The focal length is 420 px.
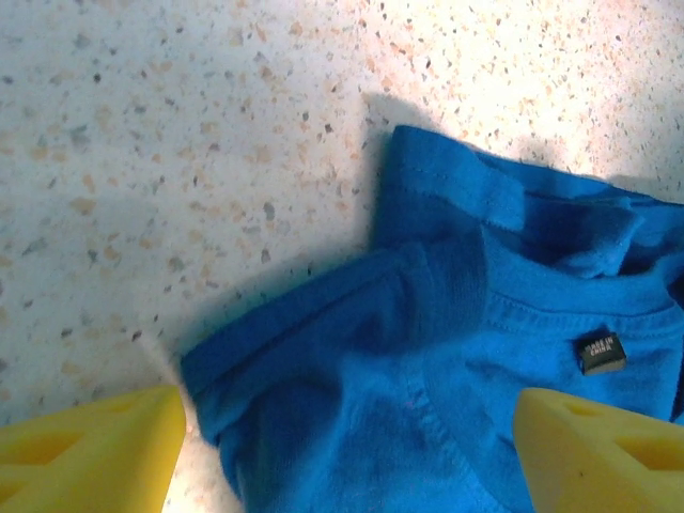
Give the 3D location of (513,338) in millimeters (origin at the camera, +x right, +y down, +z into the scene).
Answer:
(55, 26, 132)

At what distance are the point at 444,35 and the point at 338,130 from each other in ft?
0.182

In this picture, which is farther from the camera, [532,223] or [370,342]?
[532,223]

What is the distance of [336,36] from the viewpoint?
11.8cm

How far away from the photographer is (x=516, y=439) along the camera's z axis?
9.4 centimetres

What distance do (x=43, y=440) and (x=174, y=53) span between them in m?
0.084

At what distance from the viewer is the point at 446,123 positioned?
0.459 ft

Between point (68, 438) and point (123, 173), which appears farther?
point (123, 173)

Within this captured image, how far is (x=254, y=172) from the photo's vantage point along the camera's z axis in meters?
0.107

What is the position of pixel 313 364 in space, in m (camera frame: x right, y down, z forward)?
(-0.007, 0.025, 0.097)

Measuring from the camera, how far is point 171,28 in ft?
0.315

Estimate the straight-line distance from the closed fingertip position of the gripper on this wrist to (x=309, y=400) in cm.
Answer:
0.9

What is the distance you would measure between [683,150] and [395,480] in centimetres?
24.7

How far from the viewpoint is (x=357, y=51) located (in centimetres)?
12.2

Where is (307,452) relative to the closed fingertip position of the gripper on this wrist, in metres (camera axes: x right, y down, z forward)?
(-0.009, 0.008, -0.005)

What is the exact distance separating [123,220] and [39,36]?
0.040 m

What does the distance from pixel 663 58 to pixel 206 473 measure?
0.918 ft

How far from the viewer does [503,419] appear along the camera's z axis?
5.13 inches

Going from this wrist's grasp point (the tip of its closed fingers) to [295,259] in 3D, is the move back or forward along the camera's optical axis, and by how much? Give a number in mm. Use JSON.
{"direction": "forward", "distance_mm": 20}

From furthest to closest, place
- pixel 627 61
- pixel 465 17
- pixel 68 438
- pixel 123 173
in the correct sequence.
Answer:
pixel 627 61
pixel 465 17
pixel 123 173
pixel 68 438

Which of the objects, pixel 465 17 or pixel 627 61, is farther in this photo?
pixel 627 61

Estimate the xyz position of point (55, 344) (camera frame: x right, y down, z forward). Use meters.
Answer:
(-0.060, 0.019, 0.086)

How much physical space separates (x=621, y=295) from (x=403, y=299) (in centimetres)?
9.2

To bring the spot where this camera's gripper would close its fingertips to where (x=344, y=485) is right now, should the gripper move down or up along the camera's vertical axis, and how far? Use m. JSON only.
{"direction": "down", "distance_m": 0.020}

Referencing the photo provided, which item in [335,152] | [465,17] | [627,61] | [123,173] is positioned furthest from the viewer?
[627,61]

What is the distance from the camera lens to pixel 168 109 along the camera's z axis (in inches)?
3.78

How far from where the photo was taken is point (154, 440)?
8.2 cm
